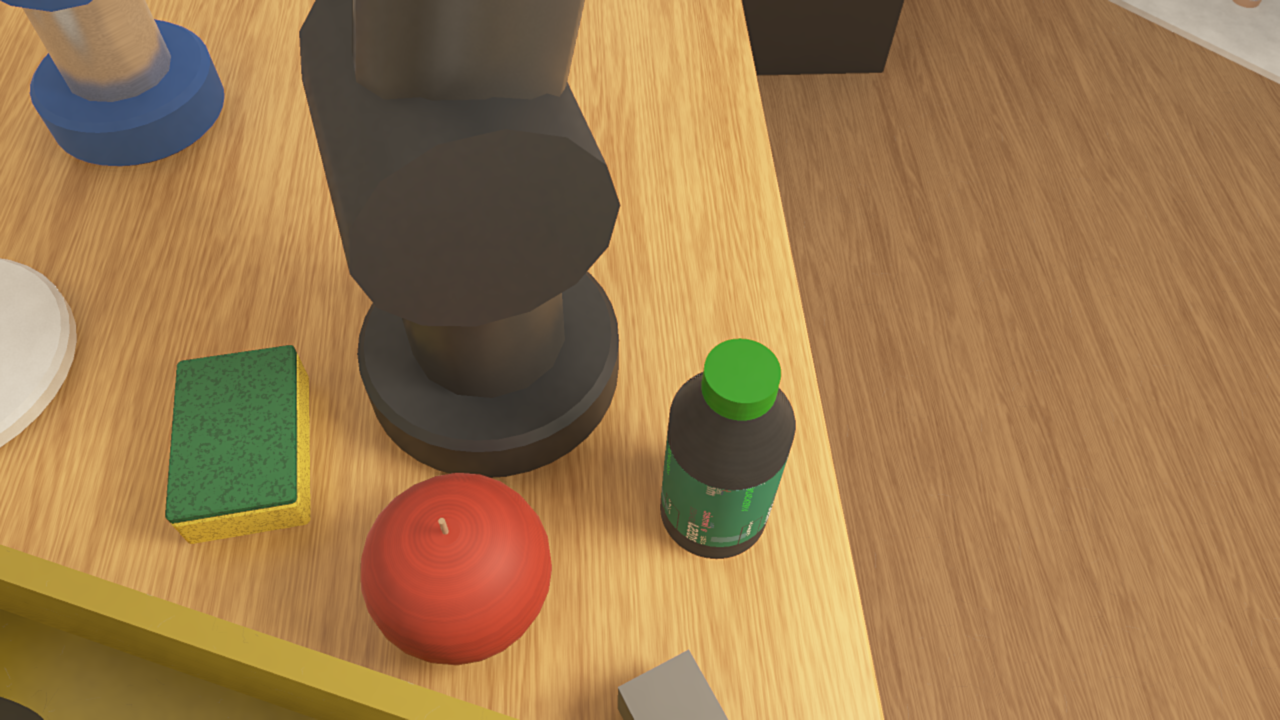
Depth-wise, of the bottle located at (726, 451) and the sponge located at (239, 445), the nearer is the bottle.
The range offset of the surface at (805, 595) beyond the surface at (470, 37) is 6 inches.
Between the surface at (1127, 616) and the surface at (579, 703), the one closer to the camera is the surface at (579, 703).
Between the sponge located at (239, 445) and the bottle located at (726, 451), the distance is 9 inches.
In this photo, of the surface at (982, 569) and the surface at (139, 54), the more distant one is the surface at (982, 569).
The surface at (1188, 95) lies at roughly 63 inches from the camera.
Measured point to point, the surface at (579, 703) and the surface at (1127, 616) are 35 inches apart.
